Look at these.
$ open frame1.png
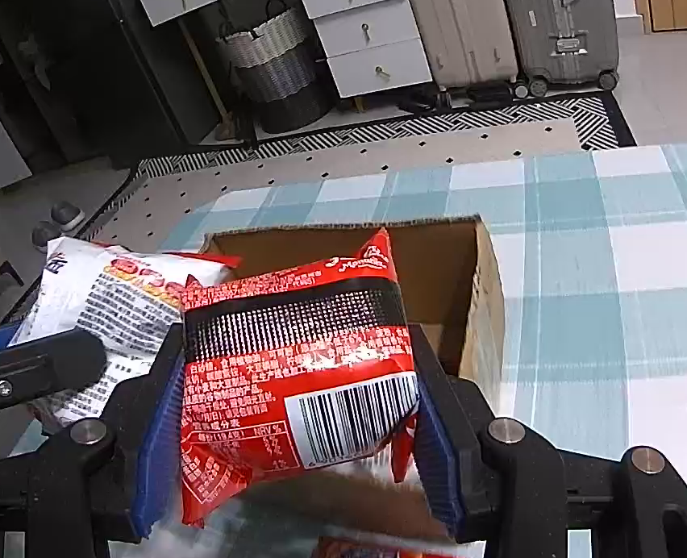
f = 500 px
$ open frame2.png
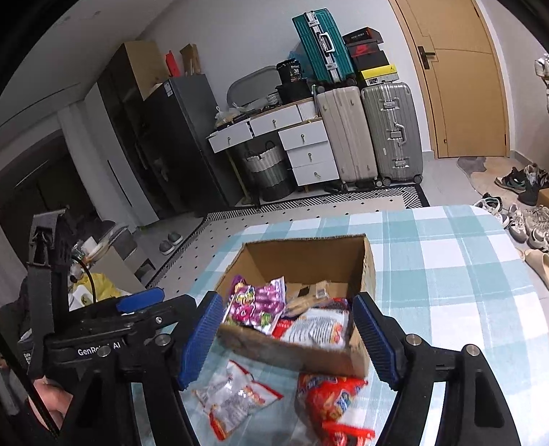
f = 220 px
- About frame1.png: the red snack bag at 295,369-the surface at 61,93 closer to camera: the red snack bag at 295,369
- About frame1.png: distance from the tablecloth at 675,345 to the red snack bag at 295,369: 0.33 m
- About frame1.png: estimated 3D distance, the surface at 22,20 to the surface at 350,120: 2.01 m
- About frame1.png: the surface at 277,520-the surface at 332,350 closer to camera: the surface at 332,350
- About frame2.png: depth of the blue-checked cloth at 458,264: 0.30 m
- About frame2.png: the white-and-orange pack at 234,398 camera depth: 0.22 m
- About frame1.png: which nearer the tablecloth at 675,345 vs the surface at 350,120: the tablecloth at 675,345
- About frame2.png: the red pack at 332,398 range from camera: 0.18 m
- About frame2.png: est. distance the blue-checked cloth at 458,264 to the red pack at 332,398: 0.33 m
